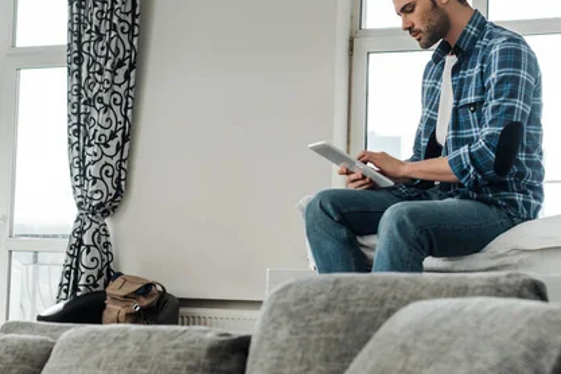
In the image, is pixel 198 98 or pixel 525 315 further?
pixel 198 98

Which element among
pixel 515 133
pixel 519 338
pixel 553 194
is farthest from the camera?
pixel 553 194

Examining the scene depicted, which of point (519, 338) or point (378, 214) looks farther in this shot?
point (378, 214)

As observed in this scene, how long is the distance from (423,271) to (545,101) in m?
1.86

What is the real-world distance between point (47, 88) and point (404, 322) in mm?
4286

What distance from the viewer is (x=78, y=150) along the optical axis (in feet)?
16.9

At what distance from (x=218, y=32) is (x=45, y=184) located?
1.25 meters

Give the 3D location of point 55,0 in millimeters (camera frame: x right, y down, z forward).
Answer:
(-1155, -958, 5561)

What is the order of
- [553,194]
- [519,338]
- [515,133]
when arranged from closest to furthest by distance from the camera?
1. [519,338]
2. [515,133]
3. [553,194]

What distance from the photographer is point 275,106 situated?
492cm

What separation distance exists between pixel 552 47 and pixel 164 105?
177 cm

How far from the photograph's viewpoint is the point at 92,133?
16.7 ft

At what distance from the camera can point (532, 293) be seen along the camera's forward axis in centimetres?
169

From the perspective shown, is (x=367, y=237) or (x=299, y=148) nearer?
(x=367, y=237)

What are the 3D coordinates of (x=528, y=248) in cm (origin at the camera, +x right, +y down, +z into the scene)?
(69, 17, 306)

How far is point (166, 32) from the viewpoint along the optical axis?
16.9 feet

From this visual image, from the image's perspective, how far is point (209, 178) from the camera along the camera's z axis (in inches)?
198

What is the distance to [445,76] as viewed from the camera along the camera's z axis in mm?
3379

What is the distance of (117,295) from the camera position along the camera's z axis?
4.70 meters

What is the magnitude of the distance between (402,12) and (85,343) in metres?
1.74

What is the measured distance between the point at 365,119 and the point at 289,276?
1850 mm

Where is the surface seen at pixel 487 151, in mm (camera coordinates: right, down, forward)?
(581, -100, 3075)

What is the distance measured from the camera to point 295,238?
4830mm
